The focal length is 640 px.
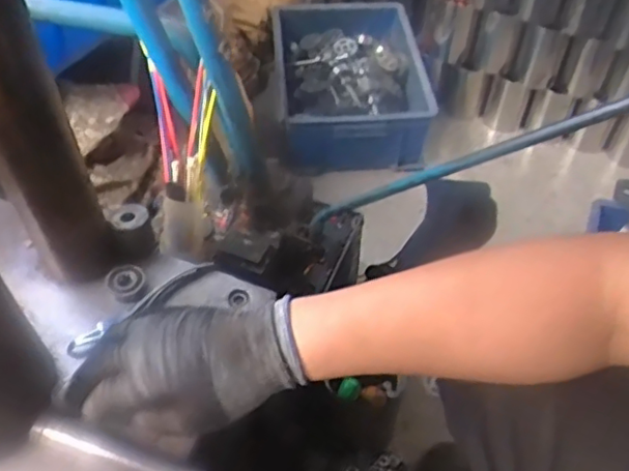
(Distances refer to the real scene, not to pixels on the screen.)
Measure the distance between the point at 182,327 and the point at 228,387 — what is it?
58 mm

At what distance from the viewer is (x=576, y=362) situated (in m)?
0.436

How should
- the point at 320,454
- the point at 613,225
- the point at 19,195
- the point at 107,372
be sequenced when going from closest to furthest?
the point at 107,372 → the point at 19,195 → the point at 320,454 → the point at 613,225

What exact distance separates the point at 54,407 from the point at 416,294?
0.291 m

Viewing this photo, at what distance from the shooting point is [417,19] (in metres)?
1.388

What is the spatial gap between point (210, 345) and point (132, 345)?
0.196 feet

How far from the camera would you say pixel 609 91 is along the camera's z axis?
1.222m

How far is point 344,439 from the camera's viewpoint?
86.3 cm

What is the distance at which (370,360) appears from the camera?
1.498 feet

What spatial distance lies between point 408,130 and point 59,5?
701 millimetres

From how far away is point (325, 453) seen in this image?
860 mm

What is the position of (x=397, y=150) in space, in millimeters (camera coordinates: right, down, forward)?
(157, -161, 1225)

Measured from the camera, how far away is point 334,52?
4.459ft

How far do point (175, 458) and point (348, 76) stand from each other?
94.6 centimetres

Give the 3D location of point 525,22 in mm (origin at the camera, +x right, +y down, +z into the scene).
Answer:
(375, -378, 1149)

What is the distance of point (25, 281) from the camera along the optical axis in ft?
1.917

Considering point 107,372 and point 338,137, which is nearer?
point 107,372

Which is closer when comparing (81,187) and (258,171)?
(81,187)

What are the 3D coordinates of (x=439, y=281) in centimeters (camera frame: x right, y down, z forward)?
(9.0, 3.3, 45.7)

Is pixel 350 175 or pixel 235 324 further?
pixel 350 175

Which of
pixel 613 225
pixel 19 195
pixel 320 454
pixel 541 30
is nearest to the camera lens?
pixel 19 195

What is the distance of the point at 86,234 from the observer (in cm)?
57.8

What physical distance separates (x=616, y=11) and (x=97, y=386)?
3.517 ft
